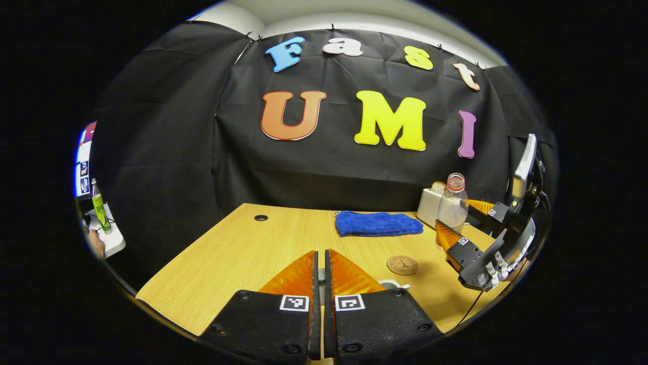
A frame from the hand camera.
Going straight from the surface at (191, 149) to the surface at (215, 267) covers 0.573m.
The distance from the camera to the surface at (301, 294) is 0.070m.
Checking the surface at (292, 290) against the surface at (191, 149), the farther from the camera turns out to be the surface at (191, 149).
From the viewpoint of this photo, the surface at (257, 285) is 0.232m away.
Measured from the camera, the surface at (261, 208) is 0.635m away.
Of the surface at (283, 248) and the surface at (215, 267), the one with the larger depth is the surface at (283, 248).
